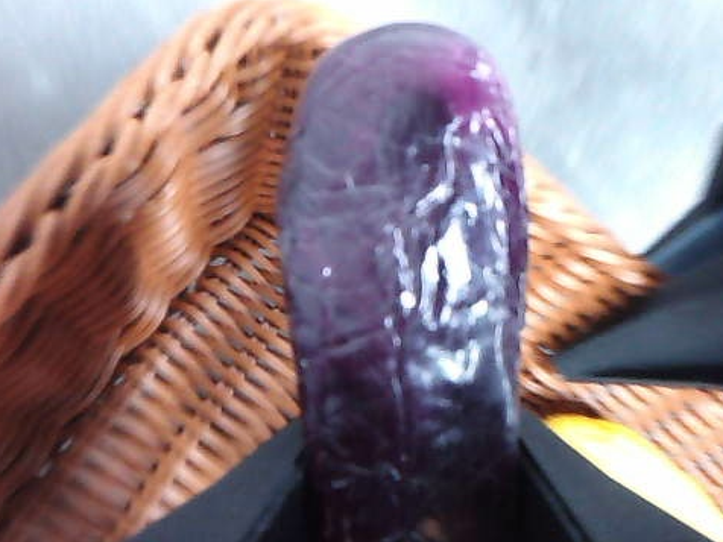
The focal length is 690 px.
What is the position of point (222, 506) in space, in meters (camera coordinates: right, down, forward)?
(-0.015, 0.026, 0.079)

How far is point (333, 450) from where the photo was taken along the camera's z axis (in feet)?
0.275

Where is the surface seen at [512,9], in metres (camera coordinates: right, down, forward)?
(0.072, -0.125, 0.327)

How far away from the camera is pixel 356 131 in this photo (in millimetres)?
79

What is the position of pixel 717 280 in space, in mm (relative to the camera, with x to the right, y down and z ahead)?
(98, 2, 183)

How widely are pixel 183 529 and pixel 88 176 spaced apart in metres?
0.122

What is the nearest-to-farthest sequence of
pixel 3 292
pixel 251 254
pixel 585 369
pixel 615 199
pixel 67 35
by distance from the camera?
pixel 3 292, pixel 585 369, pixel 251 254, pixel 67 35, pixel 615 199

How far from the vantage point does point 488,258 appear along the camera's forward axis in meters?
0.080

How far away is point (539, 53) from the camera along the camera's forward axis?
324 mm

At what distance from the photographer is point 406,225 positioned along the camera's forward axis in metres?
0.078

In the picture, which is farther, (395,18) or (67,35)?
(395,18)

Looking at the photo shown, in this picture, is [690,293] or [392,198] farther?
[690,293]

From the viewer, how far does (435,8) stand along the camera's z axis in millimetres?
319

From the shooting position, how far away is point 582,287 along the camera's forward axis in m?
0.205

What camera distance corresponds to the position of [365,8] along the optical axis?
31.2 cm

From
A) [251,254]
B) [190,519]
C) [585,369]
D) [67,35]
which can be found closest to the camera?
[190,519]

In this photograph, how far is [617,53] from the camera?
33.3 centimetres

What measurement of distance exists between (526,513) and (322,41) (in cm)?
15.7

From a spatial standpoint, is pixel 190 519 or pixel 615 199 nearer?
pixel 190 519

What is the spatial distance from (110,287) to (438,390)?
14.9cm

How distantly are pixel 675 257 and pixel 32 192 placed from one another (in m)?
0.177

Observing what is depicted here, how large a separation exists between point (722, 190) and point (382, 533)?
0.170 metres

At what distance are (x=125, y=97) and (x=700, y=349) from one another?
0.165 meters
